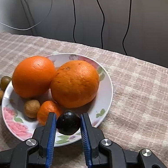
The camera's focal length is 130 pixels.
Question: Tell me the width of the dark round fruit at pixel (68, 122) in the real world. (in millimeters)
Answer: 23 millimeters

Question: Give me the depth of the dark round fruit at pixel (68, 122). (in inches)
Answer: 4.6 inches

